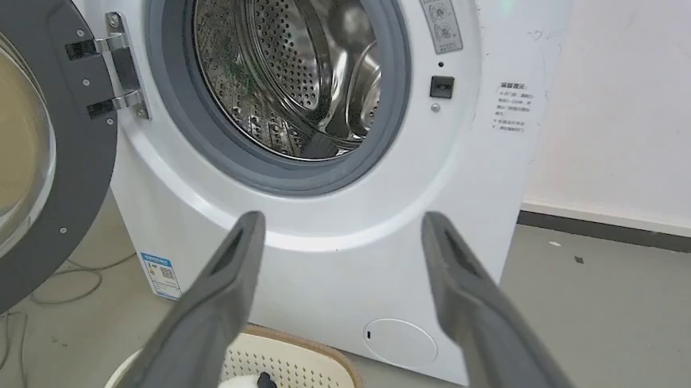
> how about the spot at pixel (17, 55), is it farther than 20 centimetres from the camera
Yes.
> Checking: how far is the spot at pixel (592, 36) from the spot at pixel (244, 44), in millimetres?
Somewhere around 692 millimetres.
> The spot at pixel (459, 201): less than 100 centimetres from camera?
Yes.
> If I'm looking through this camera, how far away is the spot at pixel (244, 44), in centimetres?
84.0 centimetres or so.
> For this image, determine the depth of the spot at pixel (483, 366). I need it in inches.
The camera is 2.8 inches from the spot at pixel (483, 366).
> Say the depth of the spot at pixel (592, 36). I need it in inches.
That's 28.9 inches.
